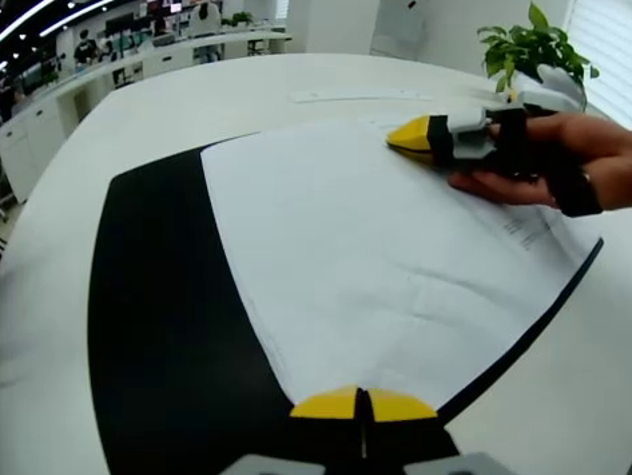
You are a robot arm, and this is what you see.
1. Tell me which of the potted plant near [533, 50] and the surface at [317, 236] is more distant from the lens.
The potted plant near [533, 50]
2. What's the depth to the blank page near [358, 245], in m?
0.181m
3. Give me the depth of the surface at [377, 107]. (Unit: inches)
16.1in
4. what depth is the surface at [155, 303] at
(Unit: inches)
5.9in
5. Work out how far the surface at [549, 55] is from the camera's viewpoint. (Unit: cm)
47.2cm
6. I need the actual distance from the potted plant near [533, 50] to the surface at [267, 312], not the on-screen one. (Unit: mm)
937mm
